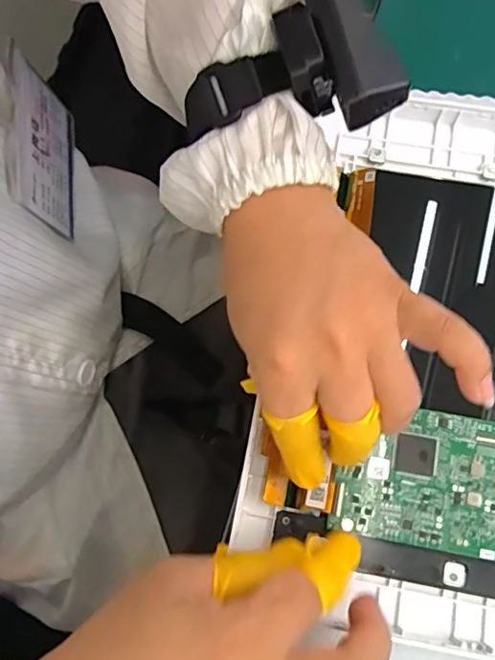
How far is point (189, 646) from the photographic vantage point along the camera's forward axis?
7.55 inches

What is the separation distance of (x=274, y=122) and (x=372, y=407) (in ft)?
0.43

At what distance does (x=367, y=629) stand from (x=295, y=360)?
0.12 metres

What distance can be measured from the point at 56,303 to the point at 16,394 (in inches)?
2.37

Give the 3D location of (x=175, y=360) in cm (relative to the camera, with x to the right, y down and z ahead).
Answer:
(-7.2, 3.1, 53.7)

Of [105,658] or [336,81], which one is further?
[336,81]

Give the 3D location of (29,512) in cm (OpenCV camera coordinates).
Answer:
(-17.7, 14.8, 43.1)

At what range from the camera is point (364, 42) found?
22.9cm

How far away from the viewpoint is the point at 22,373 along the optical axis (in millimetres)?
321

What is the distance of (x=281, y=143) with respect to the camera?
0.776 feet

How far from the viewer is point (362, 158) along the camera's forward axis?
33.6cm

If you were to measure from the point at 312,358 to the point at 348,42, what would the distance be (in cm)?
13.5

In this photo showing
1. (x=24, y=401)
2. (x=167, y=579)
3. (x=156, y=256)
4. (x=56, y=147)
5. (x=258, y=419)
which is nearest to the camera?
(x=167, y=579)

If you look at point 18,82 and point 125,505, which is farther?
point 125,505

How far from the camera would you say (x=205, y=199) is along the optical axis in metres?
0.26

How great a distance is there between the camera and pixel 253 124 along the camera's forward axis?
23.6 cm

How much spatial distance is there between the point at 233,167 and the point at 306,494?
0.17 metres

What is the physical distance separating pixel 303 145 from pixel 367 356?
0.10 meters

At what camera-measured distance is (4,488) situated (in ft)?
1.06

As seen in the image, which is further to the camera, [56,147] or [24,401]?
[56,147]

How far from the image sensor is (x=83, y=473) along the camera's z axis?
44.7cm

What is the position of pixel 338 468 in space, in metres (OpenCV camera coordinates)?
(0.048, 0.073, 0.276)

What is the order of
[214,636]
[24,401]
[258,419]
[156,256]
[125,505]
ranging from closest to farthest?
[214,636] < [258,419] < [24,401] < [125,505] < [156,256]
